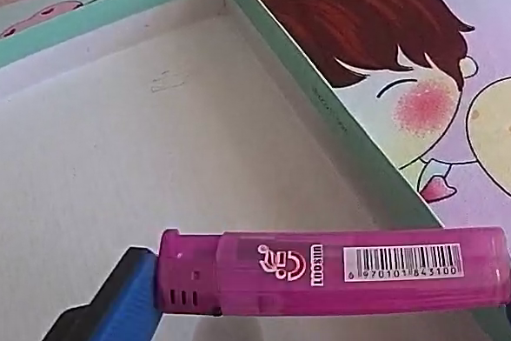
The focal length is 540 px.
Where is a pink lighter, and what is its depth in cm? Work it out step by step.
Position in the image: (334, 271)
Edge pixels: (333, 232), (334, 316)
Apparent span = √((334 − 333)² + (316 − 232)²) = 84 px
Actual span ≈ 1.8 cm
Distance from the camera = focal length × actual span ÷ apparent span = 540 × 1.8 ÷ 84 = 11.6 cm
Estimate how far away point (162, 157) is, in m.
0.208
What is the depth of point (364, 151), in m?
0.179
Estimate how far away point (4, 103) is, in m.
0.235
